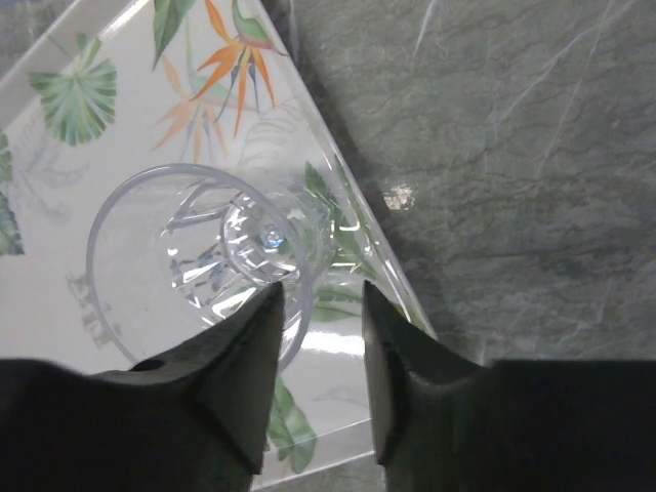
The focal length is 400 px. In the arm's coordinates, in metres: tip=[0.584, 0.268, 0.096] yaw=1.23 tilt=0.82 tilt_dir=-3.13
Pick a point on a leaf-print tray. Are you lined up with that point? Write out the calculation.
Leaf-print tray: pixel (135, 86)
Spot straight below the gripper: (371, 265)
Gap right in the image ~ -0.150 m
Gap up in the image ~ 0.103 m
Image right, in the arm's axes = (cos(yaw), sin(yaw)) = (cos(1.23), sin(1.23)) = (0.334, 0.942)
Image up, in the arm's axes = (-sin(yaw), cos(yaw)) = (-0.942, 0.334)
Move = gap right * image right + gap up * image up = -0.150 * (0.334, 0.942) + 0.103 * (-0.942, 0.334) = (-0.147, -0.107) m
Goal = tip + move = (0.584, 0.268) + (-0.147, -0.107) = (0.437, 0.161) m
Length of the move = sqrt((-0.147)**2 + (-0.107)**2) = 0.182 m
Lined up (within 0.02 m)? 0.182 >= 0.02, so no
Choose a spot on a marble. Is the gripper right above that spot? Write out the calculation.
Marble: pixel (493, 122)
Spot straight below the gripper: (371, 265)
Gap right in the image ~ 0.057 m
Gap up in the image ~ 0.071 m
Image right, in the arm's axes = (cos(yaw), sin(yaw)) = (cos(1.23), sin(1.23)) = (0.334, 0.942)
Image up, in the arm's axes = (-sin(yaw), cos(yaw)) = (-0.942, 0.334)
Move = gap right * image right + gap up * image up = 0.057 * (0.334, 0.942) + 0.071 * (-0.942, 0.334) = (-0.048, 0.077) m
Goal = tip + move = (0.584, 0.268) + (-0.048, 0.077) = (0.536, 0.345) m
Length of the move = sqrt((-0.048)**2 + 0.077**2) = 0.091 m
Lined up (within 0.02 m)? 0.091 >= 0.02, so no
